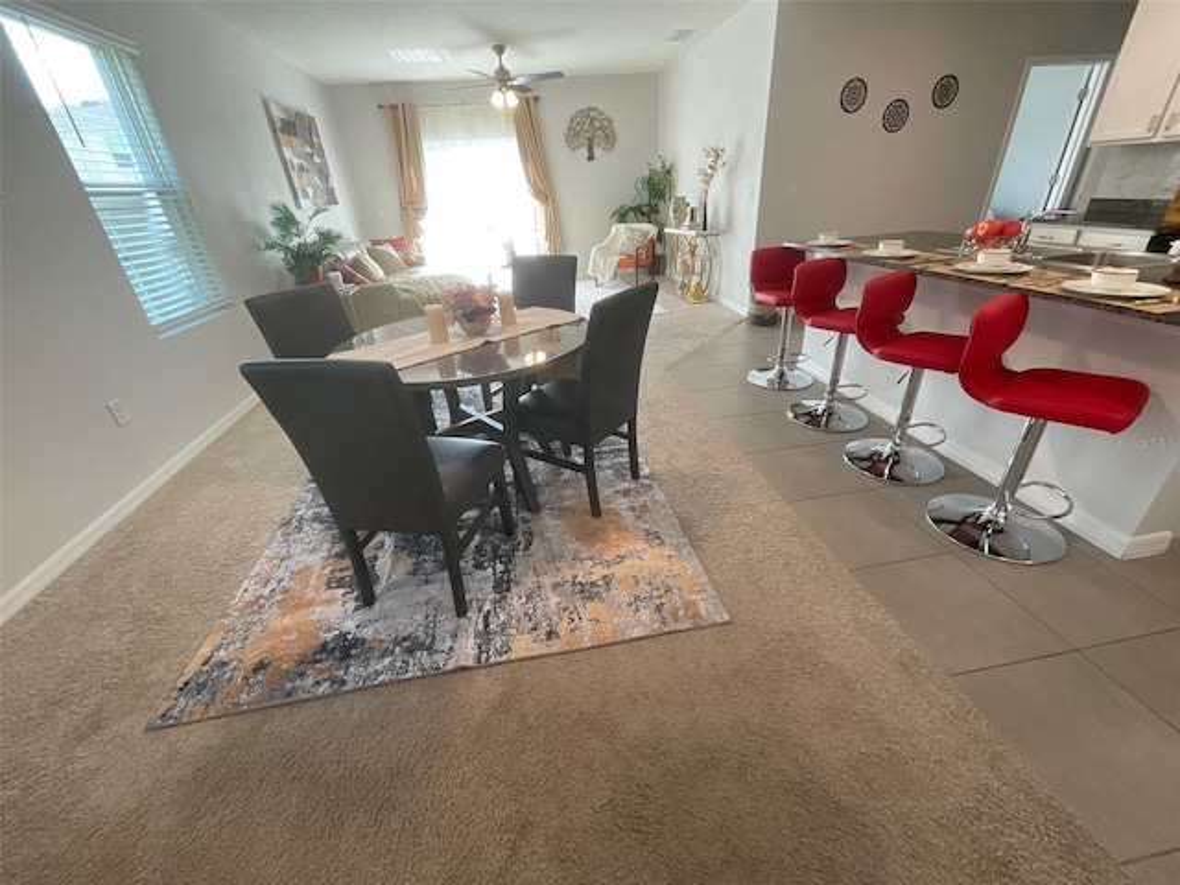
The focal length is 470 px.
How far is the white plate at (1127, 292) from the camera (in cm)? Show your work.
Endpoints: (1061, 286), (1170, 292)
Actual size ≈ 32.1 cm
Size in pixels = √((1170 − 1061)² + (292 − 286)²) = 109 px
Depth = focal length × actual size ÷ size in pixels = 470 × 32.1 ÷ 109 = 138.4 cm
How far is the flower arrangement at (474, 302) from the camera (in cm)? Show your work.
Endpoints: (448, 303), (495, 303)
Actual size ≈ 19.6 cm
Size in pixels = 495 − 448 = 47 px
Depth = focal length × actual size ÷ size in pixels = 470 × 19.6 ÷ 47 = 196.0 cm
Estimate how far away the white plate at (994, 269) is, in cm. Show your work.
Endpoints: (954, 268), (1034, 268)
Actual size ≈ 30.0 cm
Size in pixels = 1034 − 954 = 80 px
Depth = focal length × actual size ÷ size in pixels = 470 × 30.0 ÷ 80 = 176.2 cm
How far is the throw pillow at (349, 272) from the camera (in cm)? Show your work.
Endpoints: (335, 256), (366, 284)
Actual size ≈ 37.9 cm
Size in pixels = √((366 − 335)² + (284 − 256)²) = 42 px
Depth = focal length × actual size ÷ size in pixels = 470 × 37.9 ÷ 42 = 424.1 cm
